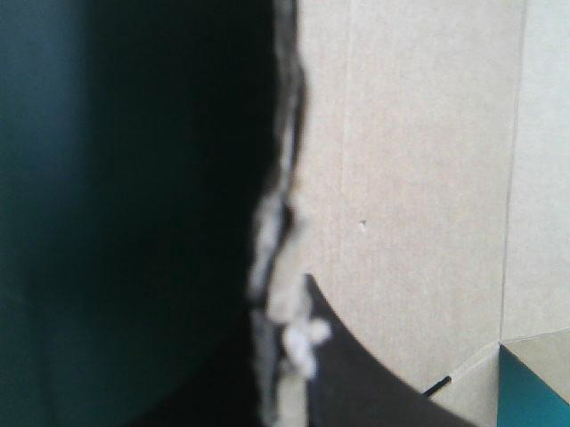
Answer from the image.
Let me know the depth of pixel 468,216.
266 millimetres.
Range to pixel 503,218?
280 millimetres.
Say whether pixel 504,294 is located less than 100 millimetres from the camera that shot this. Reply YES or NO.
NO.
